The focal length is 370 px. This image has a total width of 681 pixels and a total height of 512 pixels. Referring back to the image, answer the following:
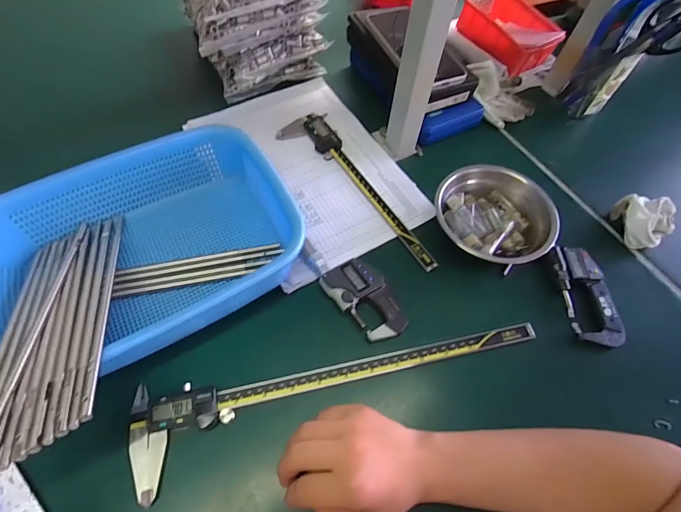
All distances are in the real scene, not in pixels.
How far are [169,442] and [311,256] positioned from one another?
21.6 centimetres

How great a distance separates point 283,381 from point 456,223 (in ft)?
0.828

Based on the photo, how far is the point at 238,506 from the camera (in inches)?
12.04

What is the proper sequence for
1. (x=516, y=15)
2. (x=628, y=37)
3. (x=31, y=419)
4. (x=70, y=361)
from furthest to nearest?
(x=516, y=15), (x=628, y=37), (x=70, y=361), (x=31, y=419)

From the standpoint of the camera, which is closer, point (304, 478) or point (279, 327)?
point (304, 478)

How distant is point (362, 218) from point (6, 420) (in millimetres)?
355

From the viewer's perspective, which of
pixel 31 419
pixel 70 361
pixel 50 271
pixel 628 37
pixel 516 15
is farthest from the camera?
pixel 516 15

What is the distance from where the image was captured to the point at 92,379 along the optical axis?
0.265m

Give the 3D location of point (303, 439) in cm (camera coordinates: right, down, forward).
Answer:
(-2.8, 13.9, 28.4)

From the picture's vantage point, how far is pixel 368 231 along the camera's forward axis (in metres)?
0.443

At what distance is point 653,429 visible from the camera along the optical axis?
0.348 metres

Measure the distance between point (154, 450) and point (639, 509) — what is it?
375 millimetres

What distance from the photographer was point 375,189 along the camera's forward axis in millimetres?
469

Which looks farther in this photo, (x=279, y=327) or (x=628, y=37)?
(x=628, y=37)

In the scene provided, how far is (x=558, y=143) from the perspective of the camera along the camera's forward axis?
2.032 ft

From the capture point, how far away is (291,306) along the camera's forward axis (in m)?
0.397

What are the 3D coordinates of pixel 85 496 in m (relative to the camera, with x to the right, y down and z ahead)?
(-0.206, 0.194, 0.302)

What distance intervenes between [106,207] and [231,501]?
13.12 inches

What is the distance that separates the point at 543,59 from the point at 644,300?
1.285 ft

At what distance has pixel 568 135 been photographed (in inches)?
23.53

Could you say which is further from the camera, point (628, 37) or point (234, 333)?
point (628, 37)

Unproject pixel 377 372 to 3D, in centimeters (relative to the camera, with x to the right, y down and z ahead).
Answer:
(3.5, 11.2, 35.8)

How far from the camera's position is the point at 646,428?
352mm
